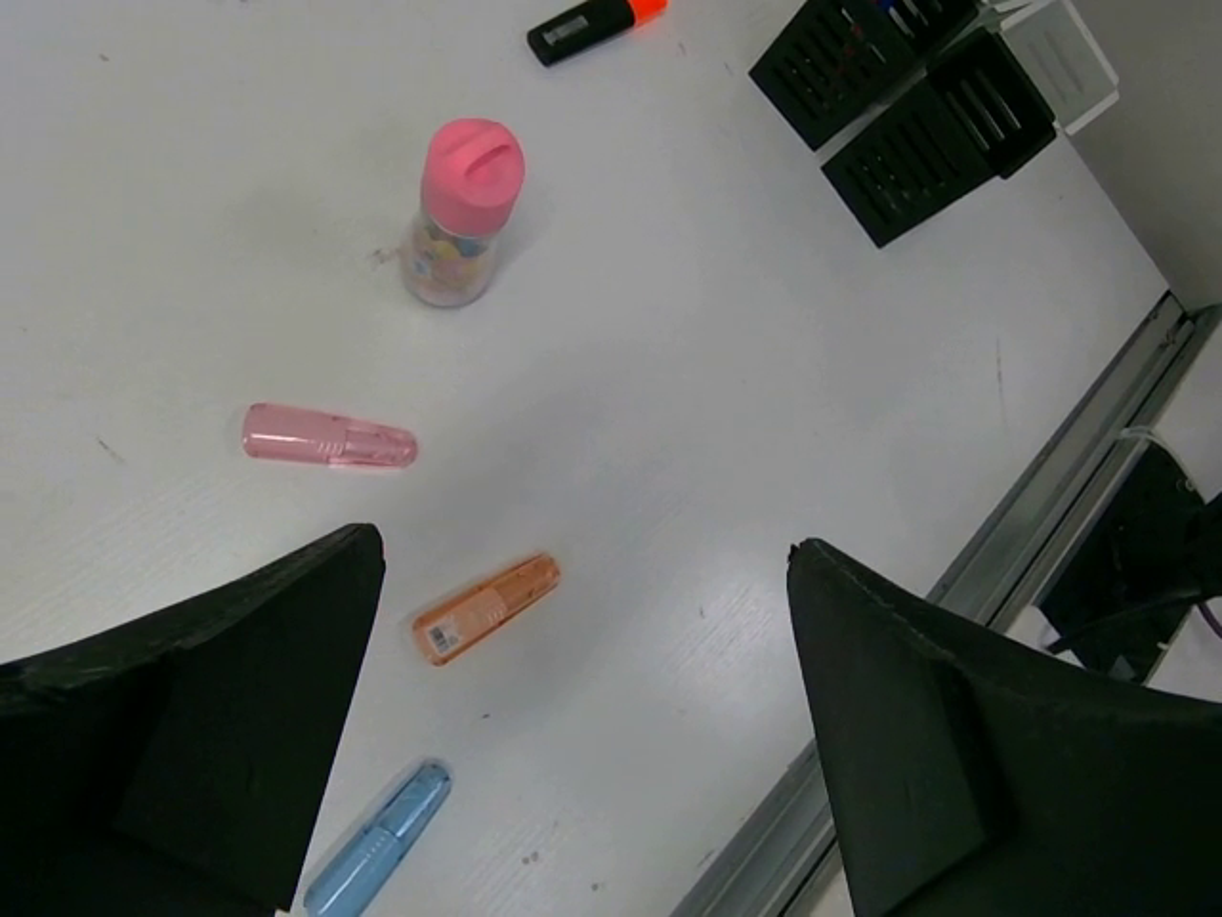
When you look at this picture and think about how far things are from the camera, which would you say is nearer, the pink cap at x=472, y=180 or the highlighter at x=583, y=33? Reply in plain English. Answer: Of the pink cap at x=472, y=180 and the highlighter at x=583, y=33, the lower depth value goes to the pink cap.
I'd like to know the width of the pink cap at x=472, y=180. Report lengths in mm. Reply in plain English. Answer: The real width of the pink cap at x=472, y=180 is roughly 40 mm.
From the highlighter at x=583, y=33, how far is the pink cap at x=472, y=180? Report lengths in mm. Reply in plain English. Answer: Taking depth into account, the highlighter at x=583, y=33 and the pink cap at x=472, y=180 are 232 mm apart.
